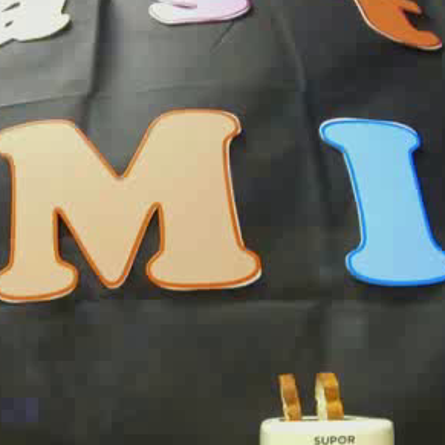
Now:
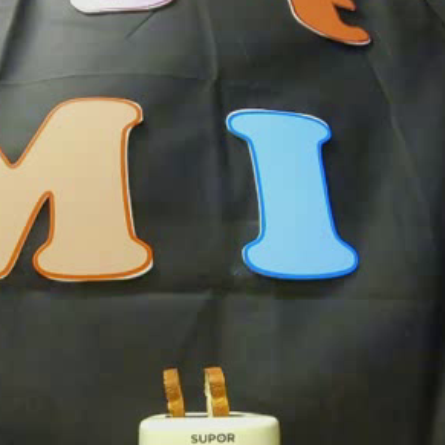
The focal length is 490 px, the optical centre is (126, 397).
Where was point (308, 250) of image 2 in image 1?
[407, 257]
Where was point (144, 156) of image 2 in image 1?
[245, 167]
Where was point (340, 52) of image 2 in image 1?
[416, 58]
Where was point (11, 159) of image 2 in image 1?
[118, 171]
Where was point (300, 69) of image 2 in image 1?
[383, 77]
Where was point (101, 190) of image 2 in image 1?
[208, 201]
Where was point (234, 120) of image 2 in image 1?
[327, 129]
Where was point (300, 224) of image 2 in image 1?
[398, 231]
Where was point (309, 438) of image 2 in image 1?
[414, 440]
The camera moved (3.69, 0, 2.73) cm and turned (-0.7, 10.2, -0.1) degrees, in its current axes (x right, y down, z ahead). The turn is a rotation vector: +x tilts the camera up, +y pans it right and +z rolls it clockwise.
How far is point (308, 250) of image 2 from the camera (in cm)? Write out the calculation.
Same point in image 1: (407, 257)
Lens distortion: too large to triangulate
Depth by eye: about 65.4 cm
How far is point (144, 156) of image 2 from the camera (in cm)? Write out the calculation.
Same point in image 1: (245, 167)
Lens distortion: too large to triangulate
Depth by eye: about 66.0 cm
